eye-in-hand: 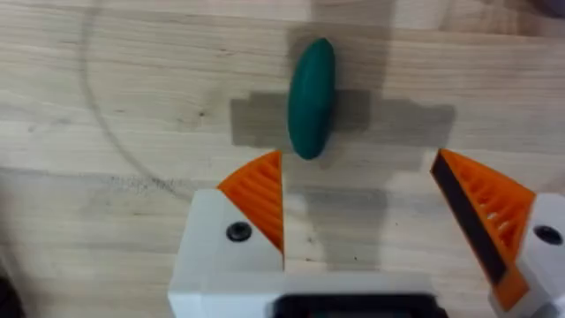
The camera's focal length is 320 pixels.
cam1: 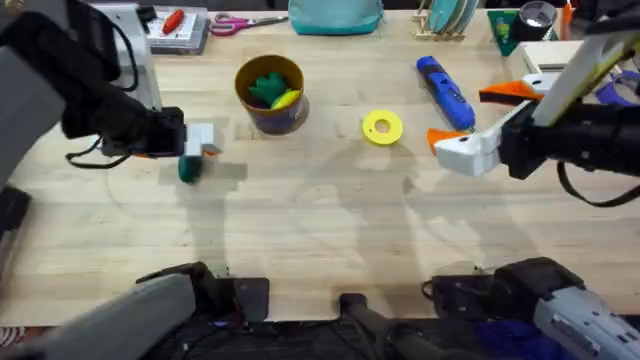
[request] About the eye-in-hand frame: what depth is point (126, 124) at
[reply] around 27.0 cm
